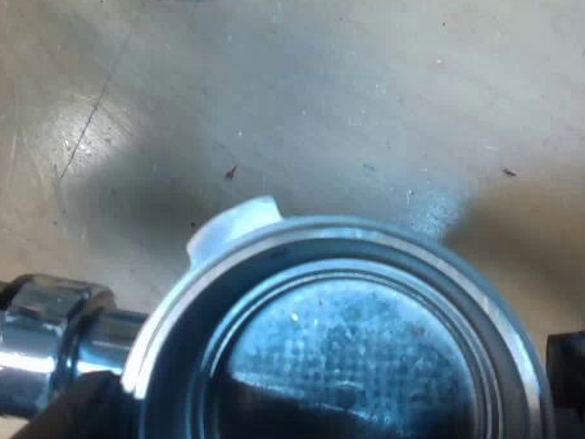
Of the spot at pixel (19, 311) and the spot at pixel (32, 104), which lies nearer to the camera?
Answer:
spot at pixel (19, 311)
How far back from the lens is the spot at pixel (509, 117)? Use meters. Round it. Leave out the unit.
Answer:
0.25
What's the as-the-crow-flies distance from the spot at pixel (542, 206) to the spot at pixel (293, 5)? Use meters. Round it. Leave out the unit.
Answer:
0.11
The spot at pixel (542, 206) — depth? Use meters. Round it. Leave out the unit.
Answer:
0.25
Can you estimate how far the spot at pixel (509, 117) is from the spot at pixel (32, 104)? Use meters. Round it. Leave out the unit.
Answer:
0.18
